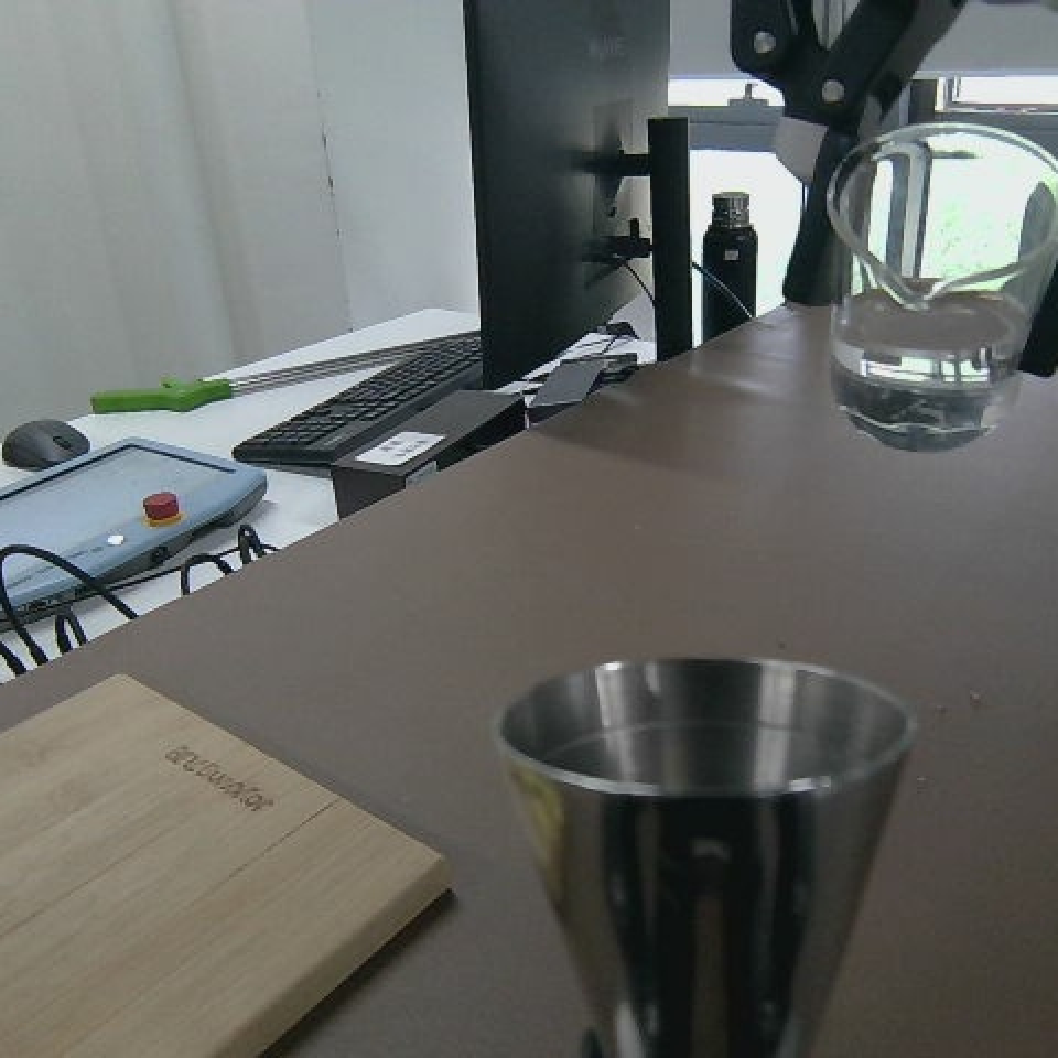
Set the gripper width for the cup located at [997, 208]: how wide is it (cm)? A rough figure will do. Close to 4cm.
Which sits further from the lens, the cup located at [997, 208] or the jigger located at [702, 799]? Farther: the cup
